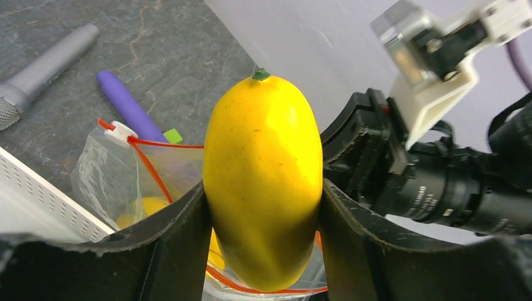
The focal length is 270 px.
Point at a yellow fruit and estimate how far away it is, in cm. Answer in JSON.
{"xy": [263, 160], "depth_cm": 10.3}
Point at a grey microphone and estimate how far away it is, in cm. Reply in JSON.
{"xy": [24, 86], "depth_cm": 35.1}
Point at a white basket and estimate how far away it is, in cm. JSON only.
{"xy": [39, 212], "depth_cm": 33.0}
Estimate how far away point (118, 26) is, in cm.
51.4
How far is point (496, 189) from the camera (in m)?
0.170
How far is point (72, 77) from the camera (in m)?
0.425
